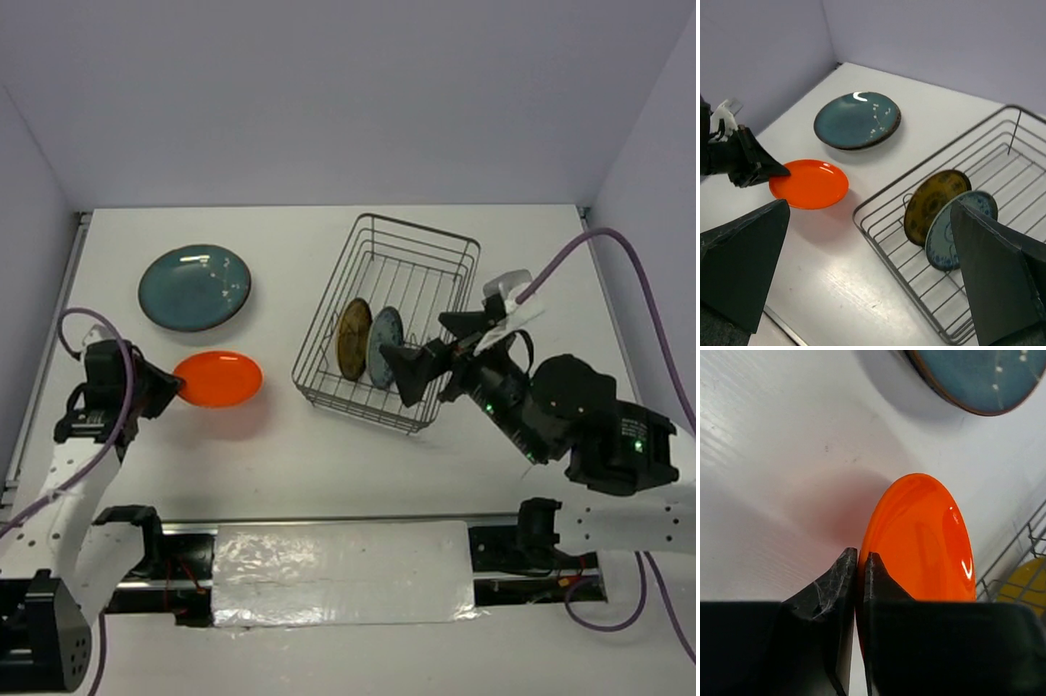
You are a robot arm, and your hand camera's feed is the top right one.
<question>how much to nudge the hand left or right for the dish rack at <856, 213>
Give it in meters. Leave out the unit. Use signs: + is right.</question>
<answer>-0.044</answer>
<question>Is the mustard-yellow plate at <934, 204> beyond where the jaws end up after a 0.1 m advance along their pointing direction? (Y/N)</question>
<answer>Y</answer>
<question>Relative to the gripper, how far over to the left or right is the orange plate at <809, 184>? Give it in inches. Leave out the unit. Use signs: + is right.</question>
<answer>-5.4</answer>
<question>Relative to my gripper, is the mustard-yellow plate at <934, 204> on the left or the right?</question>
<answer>right</answer>
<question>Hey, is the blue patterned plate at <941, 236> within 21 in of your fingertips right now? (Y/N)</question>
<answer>Y</answer>
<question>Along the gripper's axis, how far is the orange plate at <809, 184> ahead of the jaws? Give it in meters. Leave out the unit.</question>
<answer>0.264</answer>
